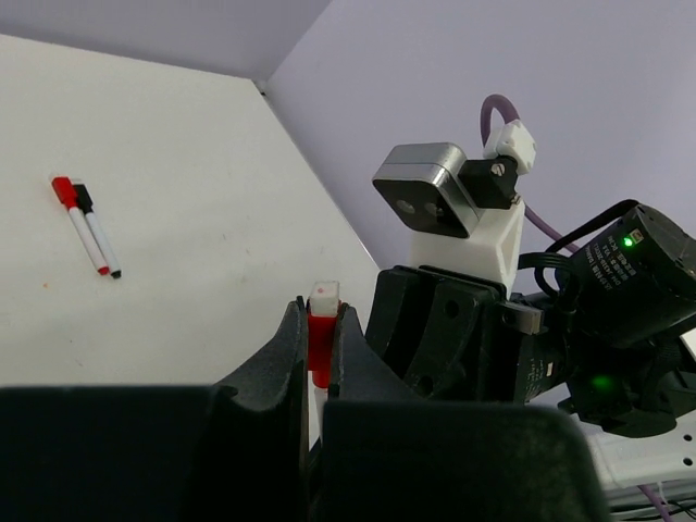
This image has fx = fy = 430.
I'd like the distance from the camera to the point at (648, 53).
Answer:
It's roughly 57.3cm from the lens.
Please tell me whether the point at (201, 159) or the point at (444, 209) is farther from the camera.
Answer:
The point at (201, 159) is further away.
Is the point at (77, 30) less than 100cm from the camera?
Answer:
yes
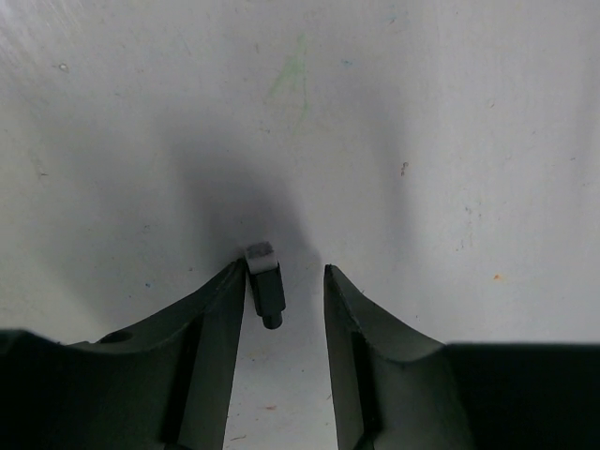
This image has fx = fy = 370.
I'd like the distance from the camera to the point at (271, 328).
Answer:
It's roughly 16.6cm from the lens.
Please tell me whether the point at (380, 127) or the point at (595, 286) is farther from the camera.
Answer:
The point at (595, 286) is further away.
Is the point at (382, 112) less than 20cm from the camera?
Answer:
yes
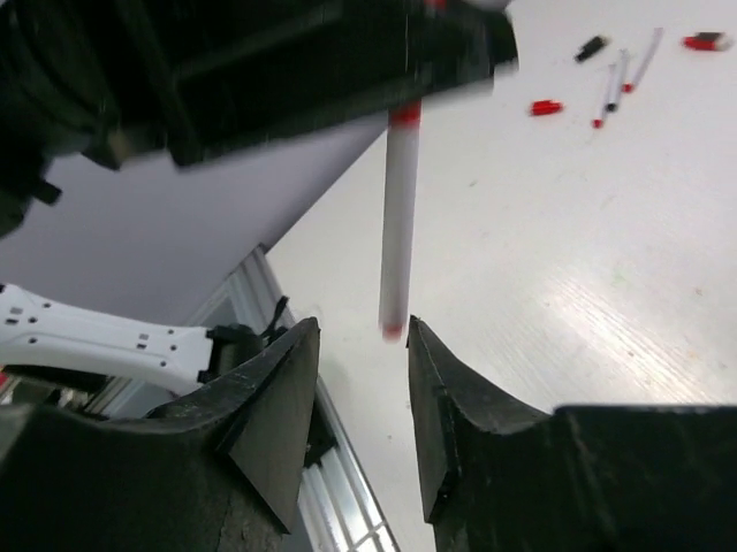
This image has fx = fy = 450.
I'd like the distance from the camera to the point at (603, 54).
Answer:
It's roughly 54.1cm from the lens.
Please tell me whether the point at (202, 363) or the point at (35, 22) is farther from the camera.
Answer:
The point at (202, 363) is further away.
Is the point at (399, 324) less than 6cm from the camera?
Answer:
no
